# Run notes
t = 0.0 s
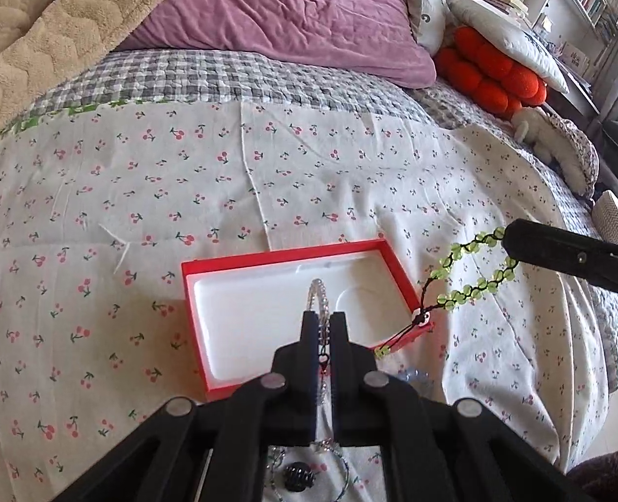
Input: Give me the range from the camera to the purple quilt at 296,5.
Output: 18.9 inches.
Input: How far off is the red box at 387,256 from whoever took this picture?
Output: 10.6 inches.
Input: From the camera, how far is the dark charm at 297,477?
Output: 6.7 inches.
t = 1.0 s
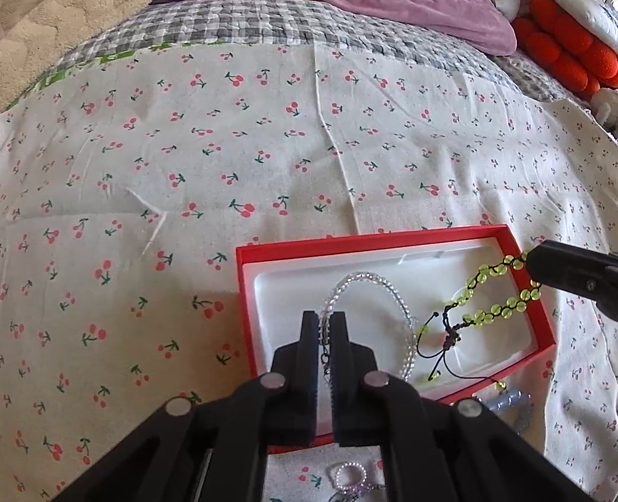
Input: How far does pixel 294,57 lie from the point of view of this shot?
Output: 10.4 inches.
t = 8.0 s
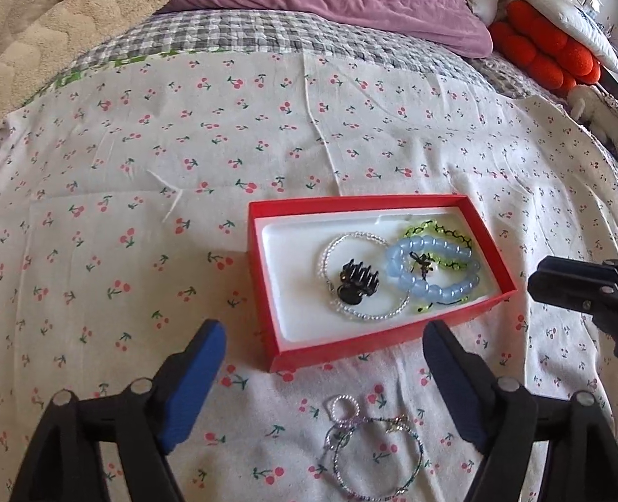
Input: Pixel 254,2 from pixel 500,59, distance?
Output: 26.0 inches.
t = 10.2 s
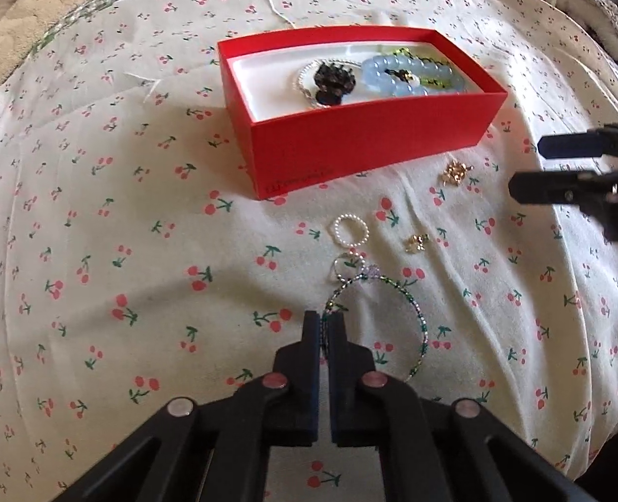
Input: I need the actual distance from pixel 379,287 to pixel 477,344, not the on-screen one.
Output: 2.5 inches.
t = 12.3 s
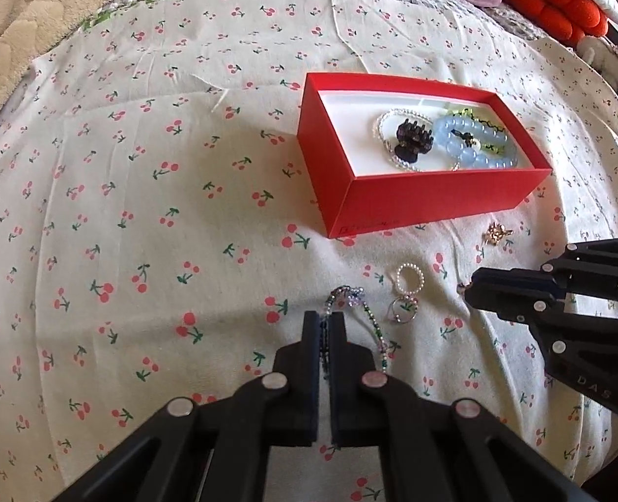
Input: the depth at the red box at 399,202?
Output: 6.4 inches.
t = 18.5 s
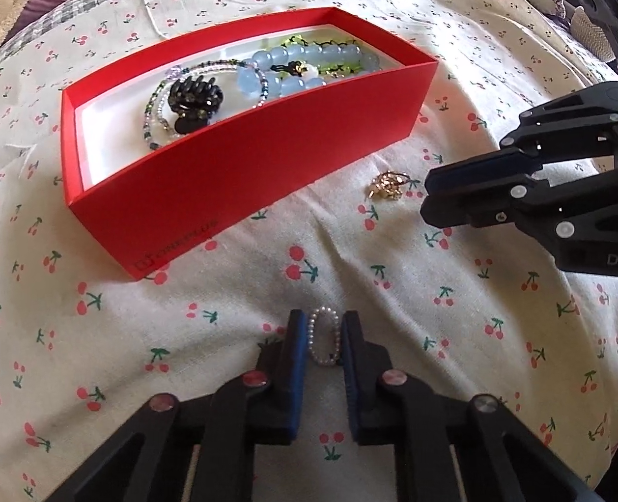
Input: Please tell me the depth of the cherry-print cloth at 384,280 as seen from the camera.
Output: 5.1 inches.
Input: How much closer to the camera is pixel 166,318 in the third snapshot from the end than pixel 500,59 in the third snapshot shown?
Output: 17.7 inches.
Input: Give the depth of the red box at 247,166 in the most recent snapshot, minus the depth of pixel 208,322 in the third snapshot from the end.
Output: -1.1 inches.
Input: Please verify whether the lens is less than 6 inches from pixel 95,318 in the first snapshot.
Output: Nope.
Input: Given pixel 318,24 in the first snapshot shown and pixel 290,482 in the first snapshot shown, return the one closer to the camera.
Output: Pixel 290,482 in the first snapshot shown.
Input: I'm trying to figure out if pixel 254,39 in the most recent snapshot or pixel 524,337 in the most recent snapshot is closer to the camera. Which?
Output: Pixel 524,337 in the most recent snapshot.
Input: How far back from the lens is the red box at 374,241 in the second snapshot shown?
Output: 6.2 inches.
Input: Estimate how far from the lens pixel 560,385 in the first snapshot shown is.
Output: 10.3 inches.
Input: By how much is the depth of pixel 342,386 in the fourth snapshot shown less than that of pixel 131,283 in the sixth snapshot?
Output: 1.3 inches.
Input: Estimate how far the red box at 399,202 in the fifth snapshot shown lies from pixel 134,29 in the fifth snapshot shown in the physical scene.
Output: 14.0 inches.
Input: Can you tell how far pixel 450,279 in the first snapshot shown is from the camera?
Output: 12.4 inches.
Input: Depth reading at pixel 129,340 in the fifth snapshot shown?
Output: 5.5 inches.
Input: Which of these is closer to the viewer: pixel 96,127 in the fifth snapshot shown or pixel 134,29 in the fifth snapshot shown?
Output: Pixel 96,127 in the fifth snapshot shown.
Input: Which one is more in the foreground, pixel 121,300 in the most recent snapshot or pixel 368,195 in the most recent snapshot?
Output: Pixel 121,300 in the most recent snapshot.
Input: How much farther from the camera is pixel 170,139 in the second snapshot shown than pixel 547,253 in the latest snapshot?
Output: 3.7 inches.
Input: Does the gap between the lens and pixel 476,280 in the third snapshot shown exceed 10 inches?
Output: Nope.
